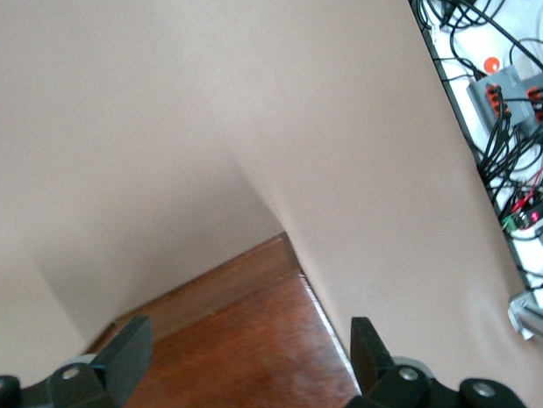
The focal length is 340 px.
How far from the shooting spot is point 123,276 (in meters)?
0.586

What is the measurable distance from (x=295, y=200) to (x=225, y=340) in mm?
274

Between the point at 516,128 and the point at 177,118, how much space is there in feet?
1.884

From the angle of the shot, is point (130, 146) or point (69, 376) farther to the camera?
point (130, 146)

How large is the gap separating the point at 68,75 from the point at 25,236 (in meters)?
0.278

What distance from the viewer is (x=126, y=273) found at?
0.585 meters

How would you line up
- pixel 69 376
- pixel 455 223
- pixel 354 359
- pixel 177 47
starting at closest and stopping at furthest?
pixel 69 376
pixel 354 359
pixel 177 47
pixel 455 223

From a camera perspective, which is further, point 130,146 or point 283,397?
point 130,146

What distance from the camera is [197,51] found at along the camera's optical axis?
552 millimetres

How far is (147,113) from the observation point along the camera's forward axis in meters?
0.559

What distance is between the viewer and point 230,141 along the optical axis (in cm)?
57.1

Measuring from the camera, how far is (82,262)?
22.83 inches

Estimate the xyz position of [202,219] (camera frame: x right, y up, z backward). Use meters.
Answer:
(-0.118, -0.027, -0.582)

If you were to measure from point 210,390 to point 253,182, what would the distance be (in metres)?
0.317

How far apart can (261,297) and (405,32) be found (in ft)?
1.622

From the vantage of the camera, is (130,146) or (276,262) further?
(130,146)

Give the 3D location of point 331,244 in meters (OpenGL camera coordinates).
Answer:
(0.105, -0.071, -0.597)

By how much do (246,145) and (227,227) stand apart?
14.4 cm

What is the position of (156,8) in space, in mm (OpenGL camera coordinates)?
(-184, 313, -542)

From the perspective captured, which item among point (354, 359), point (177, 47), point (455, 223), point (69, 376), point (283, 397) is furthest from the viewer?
point (455, 223)

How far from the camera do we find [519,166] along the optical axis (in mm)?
598

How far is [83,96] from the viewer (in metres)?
0.551

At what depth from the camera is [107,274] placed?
58.4 centimetres
